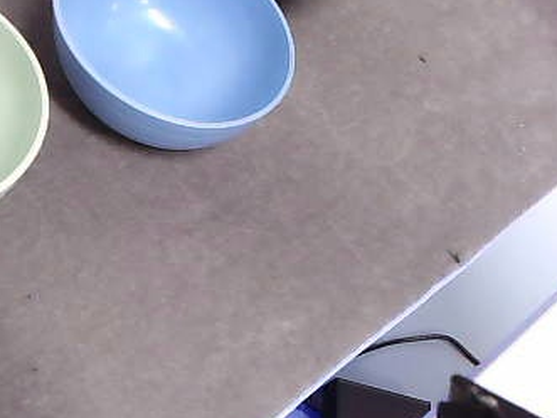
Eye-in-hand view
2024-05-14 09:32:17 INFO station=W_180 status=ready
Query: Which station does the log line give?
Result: The log line gives station W_180.
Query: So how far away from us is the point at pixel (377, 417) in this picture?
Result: 1331 millimetres
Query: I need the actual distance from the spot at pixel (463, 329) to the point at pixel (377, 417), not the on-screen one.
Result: 304 millimetres
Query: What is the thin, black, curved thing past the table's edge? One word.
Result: Cable
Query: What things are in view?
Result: A blue bowl, part of a green bowl, a brownish-grey tabletop, a black cable and some dark objects beyond the table's edge.
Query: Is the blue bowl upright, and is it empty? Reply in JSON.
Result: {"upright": true, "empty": true}
